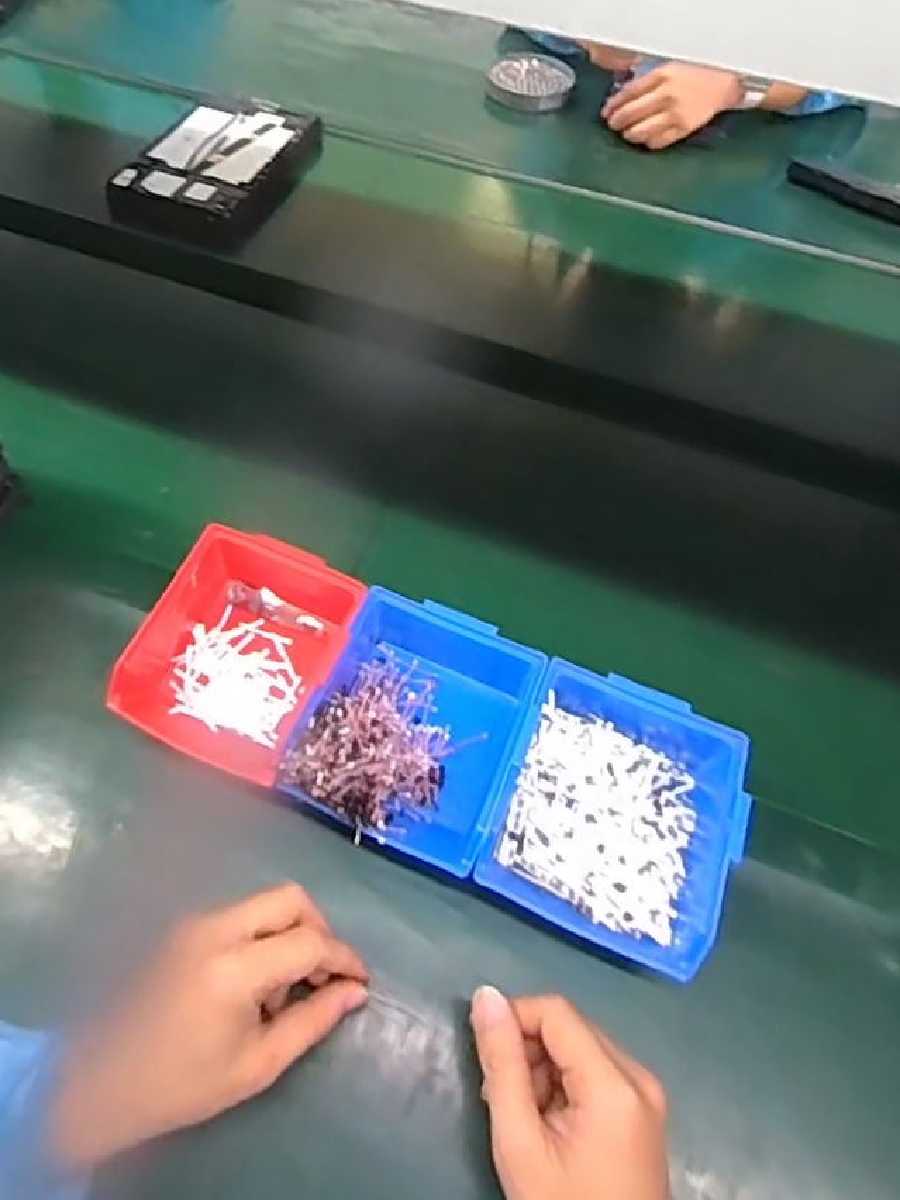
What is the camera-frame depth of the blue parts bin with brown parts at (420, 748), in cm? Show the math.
Opposite edges: (462, 613), (364, 841)
Physical span parallel to the image plane: about 15.2 cm
Span in pixels = sqrt((462 - 364)^2 + (841 - 613)^2) = 248 px
Focal length: about 790 px
Distance = focal length * physical span / span in pixels = 790 * 15.2 / 248 = 48.4 cm
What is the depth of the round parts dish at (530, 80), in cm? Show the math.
Opposite edges: (485, 83), (575, 83)
Physical span parallel to the image plane: about 11.9 cm
Span in pixels = 575 - 485 = 90 px
Distance = focal length * physical span / span in pixels = 790 * 11.9 / 90 = 104.5 cm
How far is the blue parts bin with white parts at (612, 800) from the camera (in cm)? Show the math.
Opposite edges: (670, 695), (573, 937)
Physical span parallel to the image plane: about 15.3 cm
Span in pixels = sqrt((670 - 573)^2 + (937 - 695)^2) = 261 px
Distance = focal length * physical span / span in pixels = 790 * 15.3 / 261 = 46.3 cm
